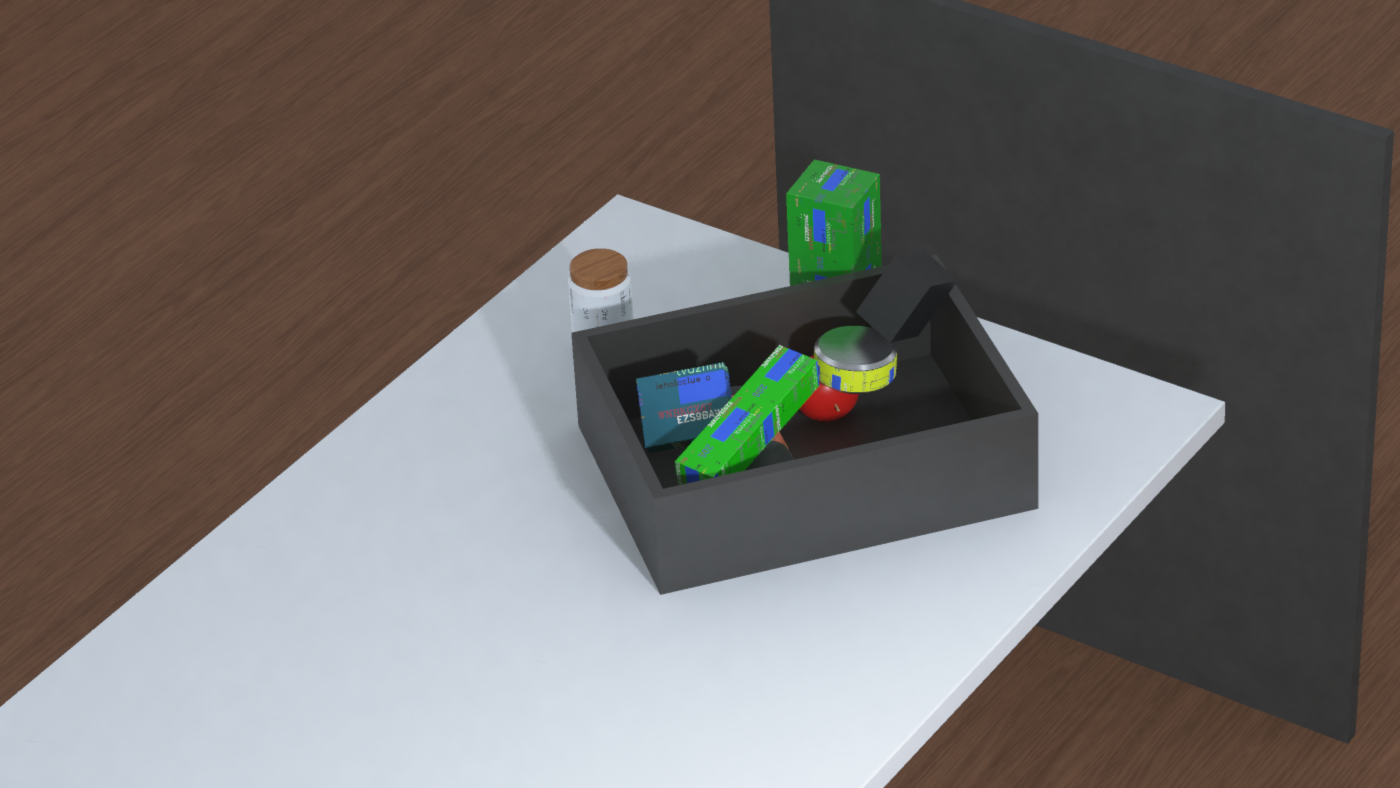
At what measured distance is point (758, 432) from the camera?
4157 millimetres

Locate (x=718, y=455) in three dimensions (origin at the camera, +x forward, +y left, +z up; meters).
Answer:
(4.127, -0.018, -0.061)

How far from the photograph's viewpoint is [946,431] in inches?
162.33

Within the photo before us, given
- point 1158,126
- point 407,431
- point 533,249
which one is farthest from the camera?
point 533,249

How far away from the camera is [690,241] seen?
15.187ft

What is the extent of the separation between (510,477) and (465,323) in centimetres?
28.6

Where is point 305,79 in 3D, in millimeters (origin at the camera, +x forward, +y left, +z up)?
(6310, 599, 477)

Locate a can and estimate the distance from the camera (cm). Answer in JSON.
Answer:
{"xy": [855, 360], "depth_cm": 424.3}

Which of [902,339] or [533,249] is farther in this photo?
[533,249]

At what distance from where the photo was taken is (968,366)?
4300 mm

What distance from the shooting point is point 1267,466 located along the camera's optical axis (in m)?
4.82

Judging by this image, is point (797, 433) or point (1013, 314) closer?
point (797, 433)

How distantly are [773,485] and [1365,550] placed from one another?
1016mm

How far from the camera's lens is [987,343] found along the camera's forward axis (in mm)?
4241

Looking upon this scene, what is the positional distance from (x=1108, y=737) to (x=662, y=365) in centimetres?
96.8

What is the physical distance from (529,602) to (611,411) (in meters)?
0.21

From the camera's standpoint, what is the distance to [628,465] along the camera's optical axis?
13.596ft

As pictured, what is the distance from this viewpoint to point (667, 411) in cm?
422.3
